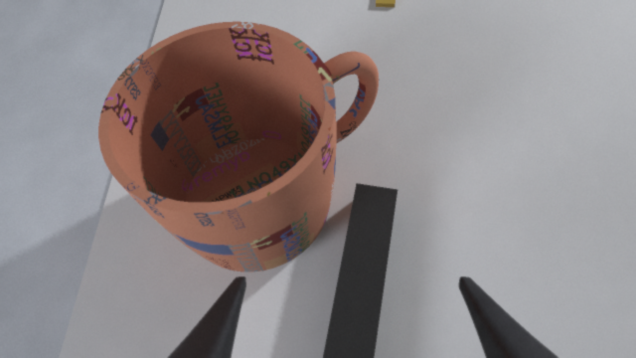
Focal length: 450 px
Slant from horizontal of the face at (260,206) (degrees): 90°
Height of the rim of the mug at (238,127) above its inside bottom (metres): 0.078 metres
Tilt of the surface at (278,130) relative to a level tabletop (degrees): 83°
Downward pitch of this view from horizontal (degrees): 61°
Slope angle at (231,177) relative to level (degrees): 0°
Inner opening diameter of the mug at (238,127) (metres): 0.084 metres
